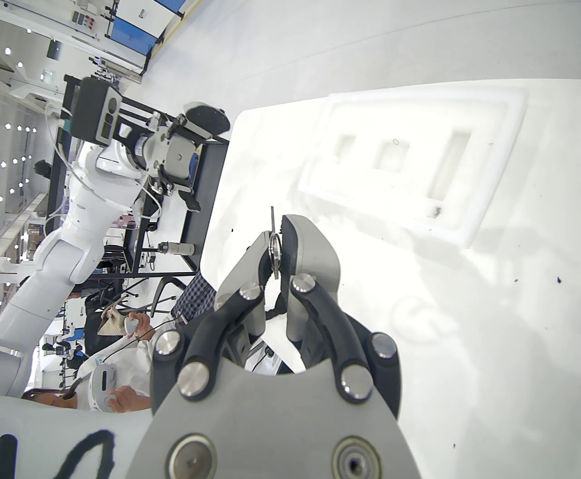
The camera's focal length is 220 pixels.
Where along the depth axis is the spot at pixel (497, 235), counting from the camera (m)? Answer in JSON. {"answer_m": 0.259}
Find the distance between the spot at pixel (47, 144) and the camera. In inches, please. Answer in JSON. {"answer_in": 159.2}
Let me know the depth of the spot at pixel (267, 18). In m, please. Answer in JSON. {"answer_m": 1.756}
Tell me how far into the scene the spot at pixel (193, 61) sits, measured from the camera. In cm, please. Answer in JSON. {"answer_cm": 290.9}
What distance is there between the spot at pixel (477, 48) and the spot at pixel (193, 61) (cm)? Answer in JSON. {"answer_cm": 338.4}
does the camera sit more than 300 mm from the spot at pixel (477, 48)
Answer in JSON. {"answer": true}
